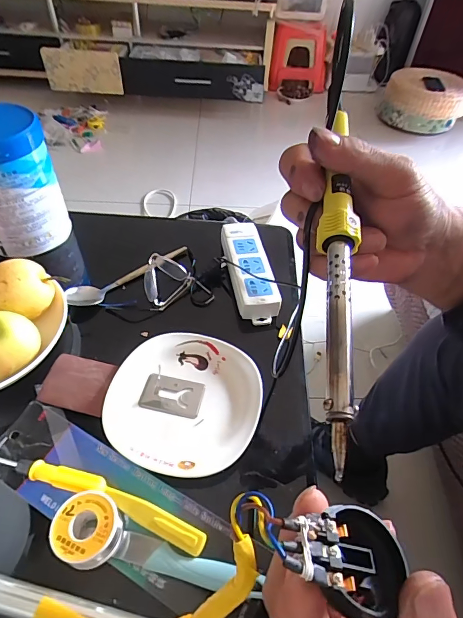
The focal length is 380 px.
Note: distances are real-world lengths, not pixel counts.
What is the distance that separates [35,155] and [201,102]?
1490 mm

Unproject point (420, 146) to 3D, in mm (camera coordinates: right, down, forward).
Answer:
(977, -842, 1971)

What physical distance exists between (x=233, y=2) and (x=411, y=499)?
6.749ft

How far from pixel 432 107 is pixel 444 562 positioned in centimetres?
185.6

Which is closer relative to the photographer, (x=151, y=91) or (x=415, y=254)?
(x=415, y=254)

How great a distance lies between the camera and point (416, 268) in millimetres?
268

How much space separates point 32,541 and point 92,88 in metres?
1.722

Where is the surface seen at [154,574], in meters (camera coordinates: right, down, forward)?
(-0.065, 0.225, 0.322)

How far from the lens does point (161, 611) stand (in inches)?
11.97

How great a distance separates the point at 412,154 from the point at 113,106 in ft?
4.925

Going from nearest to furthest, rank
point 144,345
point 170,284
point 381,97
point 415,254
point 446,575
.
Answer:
point 415,254 → point 144,345 → point 170,284 → point 446,575 → point 381,97

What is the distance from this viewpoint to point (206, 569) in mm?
317

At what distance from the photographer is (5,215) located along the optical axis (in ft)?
1.648

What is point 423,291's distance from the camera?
283 millimetres

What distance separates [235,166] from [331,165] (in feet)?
6.880

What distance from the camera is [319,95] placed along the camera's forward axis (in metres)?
2.133

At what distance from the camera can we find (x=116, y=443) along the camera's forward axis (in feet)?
1.250

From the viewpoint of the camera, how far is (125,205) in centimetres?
133.2

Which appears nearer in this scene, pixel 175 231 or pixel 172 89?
pixel 175 231

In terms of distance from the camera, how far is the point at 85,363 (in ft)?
1.433

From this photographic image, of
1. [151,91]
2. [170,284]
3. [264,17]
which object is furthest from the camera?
[264,17]

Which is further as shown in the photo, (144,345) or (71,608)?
(144,345)

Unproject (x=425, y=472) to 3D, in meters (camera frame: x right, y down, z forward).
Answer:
(0.417, 0.353, 0.821)
